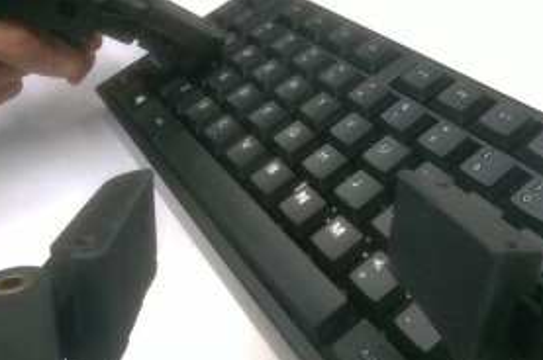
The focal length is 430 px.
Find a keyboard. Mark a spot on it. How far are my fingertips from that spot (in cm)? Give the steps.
Where the fingertips would meet: at (268, 195), depth ≈ 11.2 cm
Keyboard: at (277, 135), depth ≈ 18.3 cm
Ahead = object depth - fingertip depth = 18.3 - 11.2 = 7.1 cm
Right of the fingertips ≈ 0.9 cm
Down from the fingertips ≈ -2.1 cm
Total distance = √(ahead² + right² + down²) = √(7.1² + 0.9² + (-2.1)²) = 7.5 cm
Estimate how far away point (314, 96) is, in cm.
19.6
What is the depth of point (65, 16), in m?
0.18
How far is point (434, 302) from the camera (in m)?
0.08
